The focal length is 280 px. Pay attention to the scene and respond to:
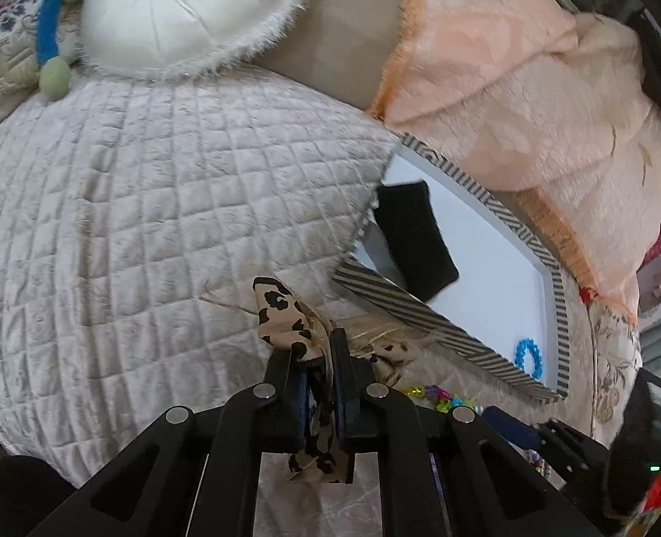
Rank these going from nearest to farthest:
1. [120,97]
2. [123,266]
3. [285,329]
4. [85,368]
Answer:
1. [285,329]
2. [85,368]
3. [123,266]
4. [120,97]

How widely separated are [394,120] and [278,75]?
209 millimetres

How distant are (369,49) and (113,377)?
0.501m

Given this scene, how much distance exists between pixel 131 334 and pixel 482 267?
1.154 feet

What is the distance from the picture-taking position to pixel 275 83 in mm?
355

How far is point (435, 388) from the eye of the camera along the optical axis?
0.207 m

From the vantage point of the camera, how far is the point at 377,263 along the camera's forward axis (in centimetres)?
24.3

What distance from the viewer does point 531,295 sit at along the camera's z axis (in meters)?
0.331

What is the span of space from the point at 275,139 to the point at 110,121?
0.199 metres

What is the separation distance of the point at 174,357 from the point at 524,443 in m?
0.258

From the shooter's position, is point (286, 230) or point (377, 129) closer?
point (286, 230)

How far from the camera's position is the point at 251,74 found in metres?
0.346

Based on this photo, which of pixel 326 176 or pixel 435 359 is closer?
pixel 435 359

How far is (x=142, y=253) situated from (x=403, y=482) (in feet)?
0.676

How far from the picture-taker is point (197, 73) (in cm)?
26.8

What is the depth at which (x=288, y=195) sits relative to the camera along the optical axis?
24.9 cm

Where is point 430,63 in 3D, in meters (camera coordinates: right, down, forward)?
(0.136, -0.271, 0.285)

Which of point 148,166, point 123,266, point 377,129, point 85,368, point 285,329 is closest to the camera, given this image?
point 285,329

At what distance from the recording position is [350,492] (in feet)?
0.475

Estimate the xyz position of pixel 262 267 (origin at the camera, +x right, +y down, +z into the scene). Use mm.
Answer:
(-50, -1, 205)

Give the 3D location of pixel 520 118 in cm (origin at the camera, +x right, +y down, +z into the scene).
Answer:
(29.0, -22.6, 30.9)

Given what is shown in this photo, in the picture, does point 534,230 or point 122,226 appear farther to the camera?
point 534,230

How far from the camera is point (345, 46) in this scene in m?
0.346
